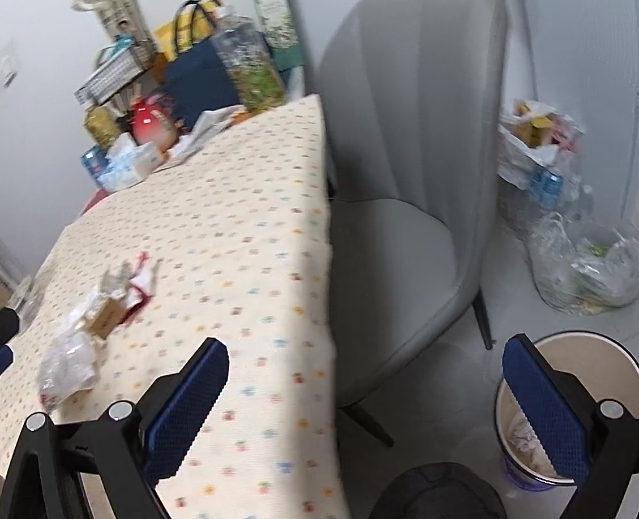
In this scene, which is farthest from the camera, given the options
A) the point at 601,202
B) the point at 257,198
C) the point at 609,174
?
the point at 601,202

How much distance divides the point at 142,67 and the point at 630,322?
1585 millimetres

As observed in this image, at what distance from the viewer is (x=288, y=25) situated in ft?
2.572

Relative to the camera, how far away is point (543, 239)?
789 mm

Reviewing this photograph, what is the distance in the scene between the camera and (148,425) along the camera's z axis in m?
0.070

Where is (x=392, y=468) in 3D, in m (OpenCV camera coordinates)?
(0.169, 0.539, 0.763)

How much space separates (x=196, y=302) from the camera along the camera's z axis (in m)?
0.301

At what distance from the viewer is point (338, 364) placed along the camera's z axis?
549mm

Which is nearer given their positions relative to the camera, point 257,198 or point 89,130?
point 257,198

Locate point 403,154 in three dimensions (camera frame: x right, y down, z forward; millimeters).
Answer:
(169, -215, 674)

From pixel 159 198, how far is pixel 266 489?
0.481 metres

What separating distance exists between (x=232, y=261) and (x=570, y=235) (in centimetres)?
86.0

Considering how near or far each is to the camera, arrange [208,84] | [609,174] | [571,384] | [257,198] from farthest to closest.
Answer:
[609,174] > [208,84] > [257,198] > [571,384]

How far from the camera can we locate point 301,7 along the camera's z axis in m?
0.802

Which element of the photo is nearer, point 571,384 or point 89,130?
point 571,384

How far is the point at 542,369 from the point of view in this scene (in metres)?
0.079

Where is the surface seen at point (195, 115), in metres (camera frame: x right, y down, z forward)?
(-0.283, -0.311, 0.689)

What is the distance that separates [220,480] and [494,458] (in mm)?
770

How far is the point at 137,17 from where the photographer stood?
75.6 centimetres

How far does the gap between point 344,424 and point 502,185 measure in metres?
0.919

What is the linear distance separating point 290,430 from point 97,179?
0.861 metres

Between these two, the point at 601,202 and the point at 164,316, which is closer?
the point at 164,316

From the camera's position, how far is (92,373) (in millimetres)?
282
